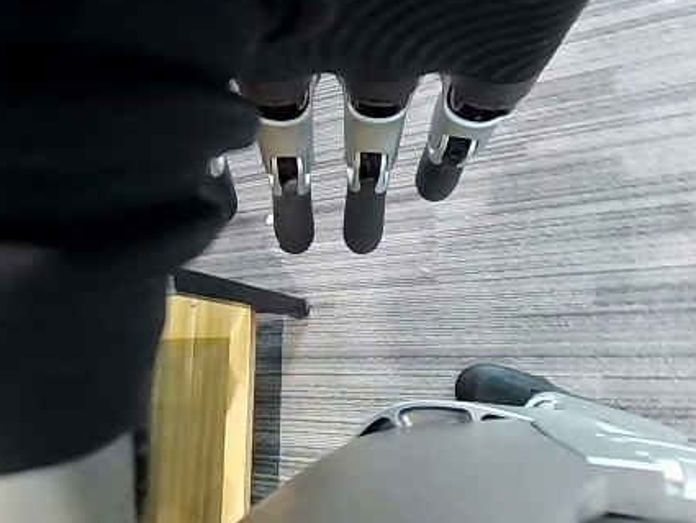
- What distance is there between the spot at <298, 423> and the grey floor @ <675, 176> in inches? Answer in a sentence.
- They're about 19.9 inches apart.
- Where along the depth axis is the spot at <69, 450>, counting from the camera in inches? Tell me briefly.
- 2.0 inches from the camera.
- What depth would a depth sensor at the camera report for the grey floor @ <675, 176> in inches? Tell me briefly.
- About 19.6 inches from the camera.
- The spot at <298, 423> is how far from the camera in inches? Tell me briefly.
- 25.2 inches.
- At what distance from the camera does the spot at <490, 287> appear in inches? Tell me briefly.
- 22.1 inches or so.
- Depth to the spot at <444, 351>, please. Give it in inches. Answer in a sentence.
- It's 22.5 inches away.
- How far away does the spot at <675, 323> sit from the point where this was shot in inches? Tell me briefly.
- 19.0 inches from the camera.
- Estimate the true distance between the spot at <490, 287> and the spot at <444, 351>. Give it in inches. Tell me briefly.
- About 3.5 inches apart.
